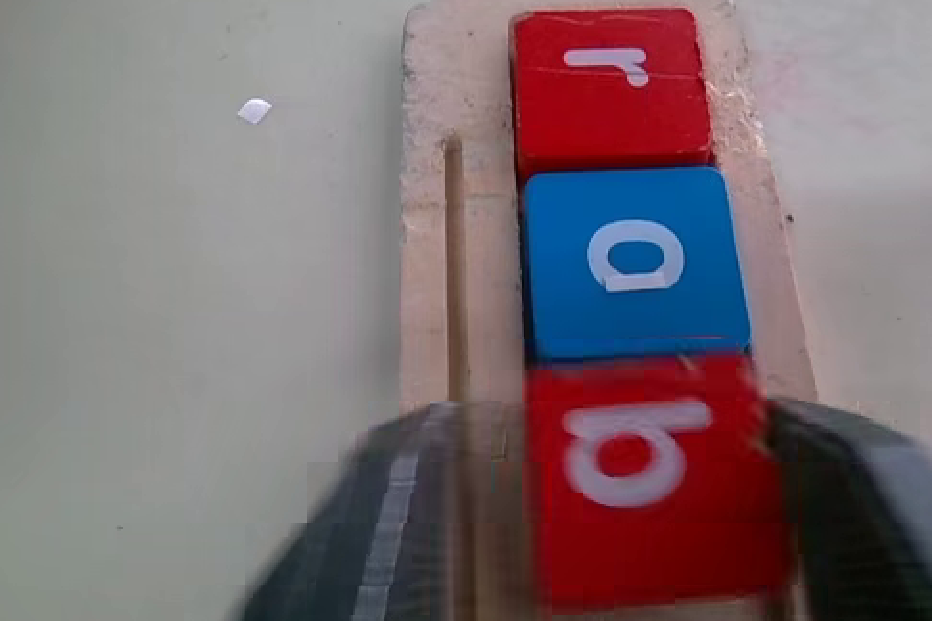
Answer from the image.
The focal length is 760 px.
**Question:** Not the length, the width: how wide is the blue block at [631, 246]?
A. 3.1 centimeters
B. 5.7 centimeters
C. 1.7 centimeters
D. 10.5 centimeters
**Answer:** A

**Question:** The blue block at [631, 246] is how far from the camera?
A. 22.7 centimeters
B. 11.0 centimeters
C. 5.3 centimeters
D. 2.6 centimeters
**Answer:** B

